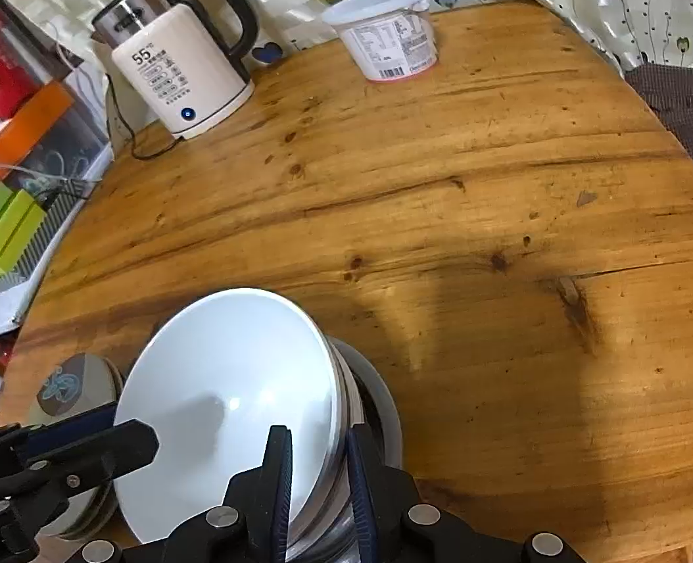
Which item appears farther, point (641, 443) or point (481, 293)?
point (481, 293)

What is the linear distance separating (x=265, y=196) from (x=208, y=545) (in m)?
0.319

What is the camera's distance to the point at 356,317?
237 millimetres

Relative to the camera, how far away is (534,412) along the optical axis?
16.7 cm

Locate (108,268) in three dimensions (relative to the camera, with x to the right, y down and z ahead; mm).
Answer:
(-271, -22, 406)

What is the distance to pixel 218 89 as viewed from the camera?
0.494m

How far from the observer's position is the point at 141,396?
16.5 cm

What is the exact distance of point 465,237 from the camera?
0.794ft

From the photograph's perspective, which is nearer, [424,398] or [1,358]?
[424,398]

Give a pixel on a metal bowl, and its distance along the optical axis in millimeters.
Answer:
[379, 412], 154 millimeters

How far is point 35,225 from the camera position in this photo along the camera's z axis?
59.1cm

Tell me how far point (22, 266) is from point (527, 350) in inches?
28.81

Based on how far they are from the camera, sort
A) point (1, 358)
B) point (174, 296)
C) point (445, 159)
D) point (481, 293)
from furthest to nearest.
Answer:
point (1, 358)
point (174, 296)
point (445, 159)
point (481, 293)

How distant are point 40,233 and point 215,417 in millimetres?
638

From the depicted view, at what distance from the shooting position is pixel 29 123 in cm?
56.9

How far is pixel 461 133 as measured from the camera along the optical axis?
304 mm

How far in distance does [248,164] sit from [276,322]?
284 millimetres

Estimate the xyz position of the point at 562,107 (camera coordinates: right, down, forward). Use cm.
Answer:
(18.2, -15.0, 28.3)
